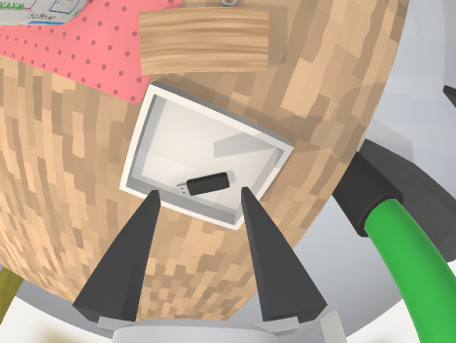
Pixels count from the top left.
closest to end effector among the tray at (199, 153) and the can - the tray
closer to fingertips, the plug vs the surface at (154, 286) - the plug
tool tip to the surface at (389, 44) - 25 cm
L/R offset from the gripper to the surface at (362, 52) - 16 cm right
gripper-frame offset to the block - 0 cm right / 11 cm up / 3 cm forward
estimated depth of the surface at (362, 52) - 17 cm
